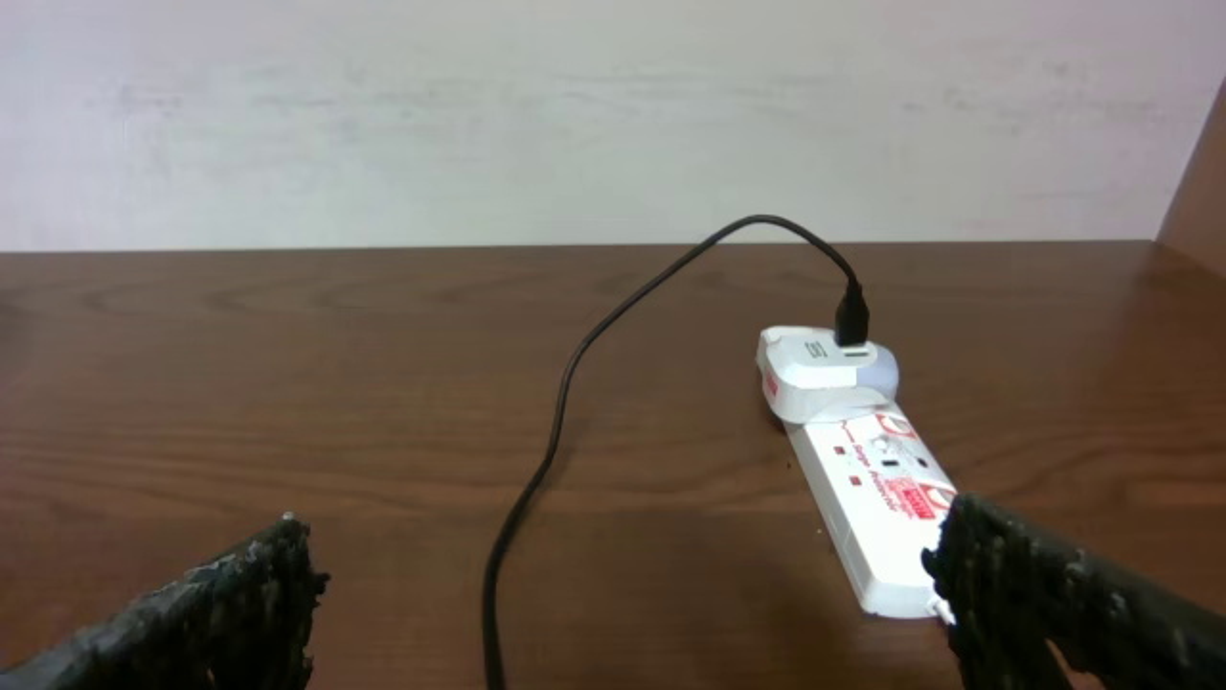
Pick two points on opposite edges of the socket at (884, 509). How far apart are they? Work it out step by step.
Physical size ≈ 6.1 cm
Endpoints: (830, 532), (948, 483)
Size in the image = sqrt((948 - 830)^2 + (532 - 483)^2) = 128 px
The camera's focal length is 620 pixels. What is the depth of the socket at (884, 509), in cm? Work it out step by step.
Depth = focal length * physical size / size in the image = 620 * 6.1 / 128 = 29.5 cm
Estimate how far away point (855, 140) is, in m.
0.573
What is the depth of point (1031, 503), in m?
0.320
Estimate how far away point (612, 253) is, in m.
0.595
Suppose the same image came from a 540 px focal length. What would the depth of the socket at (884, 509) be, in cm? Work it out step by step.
Depth = focal length * physical size / size in the image = 540 * 6.1 / 128 = 25.7 cm
